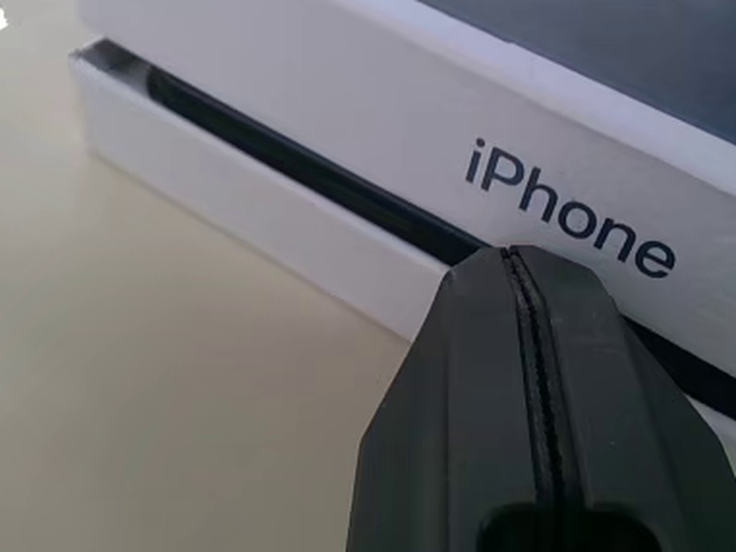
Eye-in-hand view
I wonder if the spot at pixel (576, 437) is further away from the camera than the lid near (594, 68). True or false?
false
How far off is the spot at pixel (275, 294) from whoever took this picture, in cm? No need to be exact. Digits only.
13
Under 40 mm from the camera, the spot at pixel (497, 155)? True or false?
false
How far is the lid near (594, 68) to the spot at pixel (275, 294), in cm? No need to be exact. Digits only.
6
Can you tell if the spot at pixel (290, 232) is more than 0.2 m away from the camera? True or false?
false
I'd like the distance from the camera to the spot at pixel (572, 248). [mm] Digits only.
93
